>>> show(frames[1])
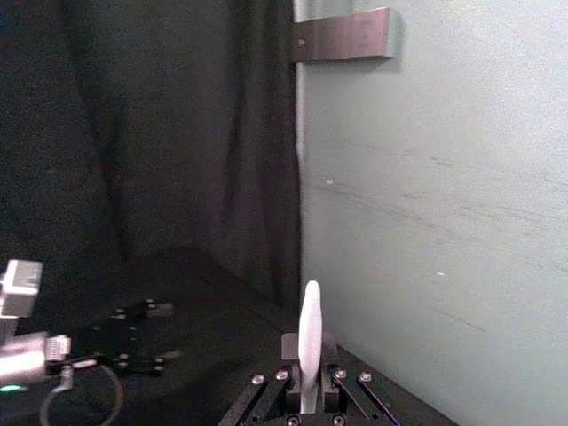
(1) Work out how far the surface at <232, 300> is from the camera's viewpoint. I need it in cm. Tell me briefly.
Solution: Somewhere near 72.9 cm.
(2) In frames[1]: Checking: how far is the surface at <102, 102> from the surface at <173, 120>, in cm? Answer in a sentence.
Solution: I get 15.3 cm.
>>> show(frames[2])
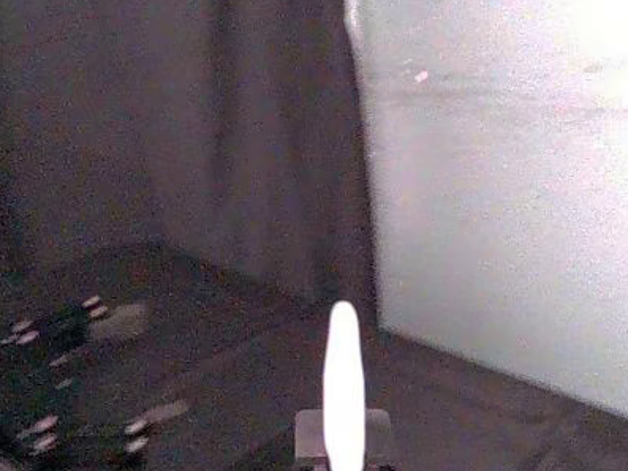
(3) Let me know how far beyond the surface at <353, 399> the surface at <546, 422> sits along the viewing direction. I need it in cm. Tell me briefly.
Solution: About 28.7 cm.
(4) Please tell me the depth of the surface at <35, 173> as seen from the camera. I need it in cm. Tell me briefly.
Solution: Depth: 72.8 cm.
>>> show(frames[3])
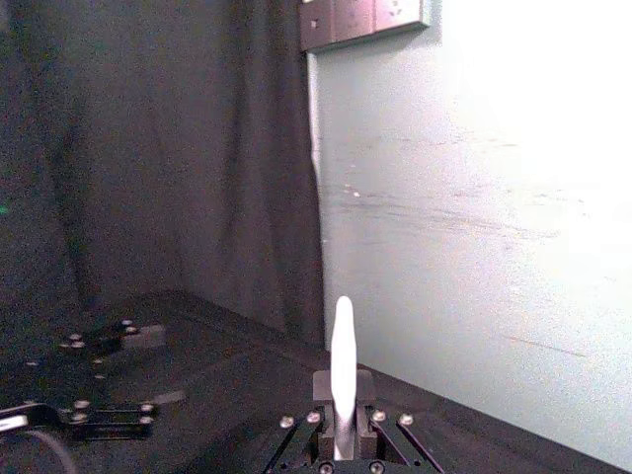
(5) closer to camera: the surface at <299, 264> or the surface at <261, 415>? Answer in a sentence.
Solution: The surface at <261, 415> is closer to the camera.
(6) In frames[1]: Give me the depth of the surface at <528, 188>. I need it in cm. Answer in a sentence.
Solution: I'd say 59.4 cm.
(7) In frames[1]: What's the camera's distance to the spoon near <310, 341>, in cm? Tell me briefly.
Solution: 14.2 cm.
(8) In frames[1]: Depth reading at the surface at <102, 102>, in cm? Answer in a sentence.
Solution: The camera is 73.8 cm from the surface at <102, 102>.
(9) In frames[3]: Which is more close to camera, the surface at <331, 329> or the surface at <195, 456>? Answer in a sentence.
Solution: The surface at <195, 456> is nearer.
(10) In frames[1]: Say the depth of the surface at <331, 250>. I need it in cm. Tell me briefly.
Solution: Estimated at 97.5 cm.
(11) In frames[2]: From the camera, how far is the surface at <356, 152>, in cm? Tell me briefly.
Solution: Close to 85.5 cm.
